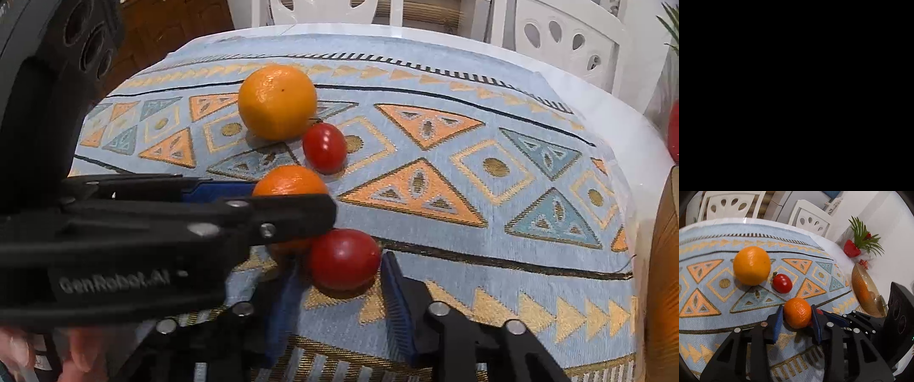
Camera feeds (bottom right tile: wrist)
Is the green plant at pixel (860, 237) at a shallower depth than the small mandarin at pixel (797, 312)?
no
For the point at (845, 262) and the point at (769, 225), which is farther from the camera?
point at (845, 262)
The point at (854, 248) is further than the point at (725, 260) by how much? Give it in mm. Roughly is fine. Digits only.
426
